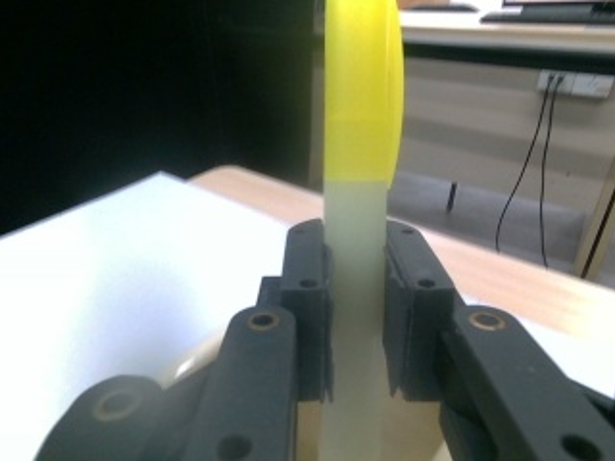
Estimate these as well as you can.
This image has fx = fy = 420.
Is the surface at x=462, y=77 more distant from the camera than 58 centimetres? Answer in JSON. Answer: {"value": true}
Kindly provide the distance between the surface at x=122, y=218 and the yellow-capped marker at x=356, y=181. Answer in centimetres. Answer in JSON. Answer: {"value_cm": 39.2}
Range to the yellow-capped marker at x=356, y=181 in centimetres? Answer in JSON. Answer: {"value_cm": 8.9}
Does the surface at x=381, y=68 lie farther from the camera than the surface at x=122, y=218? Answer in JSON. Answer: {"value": false}
